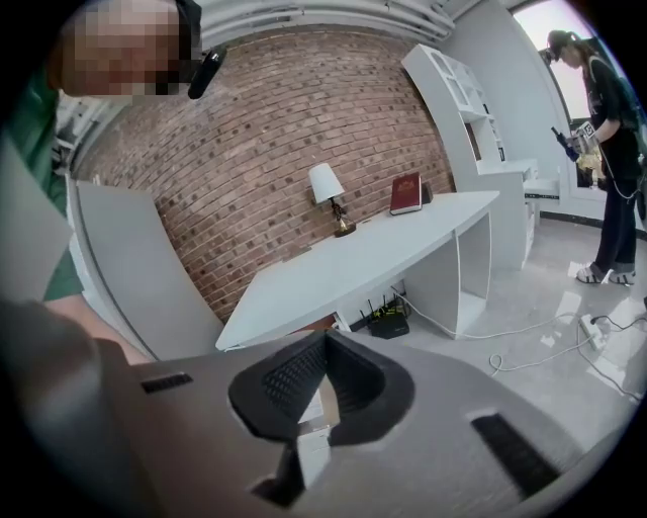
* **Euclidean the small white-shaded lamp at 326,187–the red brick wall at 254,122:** 0.61 m
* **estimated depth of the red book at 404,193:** 0.68 m
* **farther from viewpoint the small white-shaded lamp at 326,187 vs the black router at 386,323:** the black router
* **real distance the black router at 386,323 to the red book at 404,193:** 0.84 m
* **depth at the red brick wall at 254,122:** 0.67 m
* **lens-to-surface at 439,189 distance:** 1.05 m
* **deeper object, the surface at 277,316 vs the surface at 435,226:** the surface at 435,226
